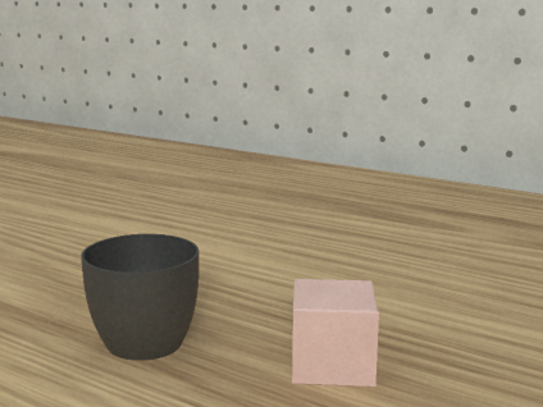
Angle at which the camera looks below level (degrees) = 16
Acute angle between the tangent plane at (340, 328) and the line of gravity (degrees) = 0
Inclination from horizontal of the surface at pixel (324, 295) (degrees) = 0
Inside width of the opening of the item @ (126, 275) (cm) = 6.4
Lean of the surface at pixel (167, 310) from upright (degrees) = 7
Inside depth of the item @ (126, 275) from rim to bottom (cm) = 5.3
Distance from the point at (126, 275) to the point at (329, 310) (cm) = 10.9
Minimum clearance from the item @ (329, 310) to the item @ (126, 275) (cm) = 5.5
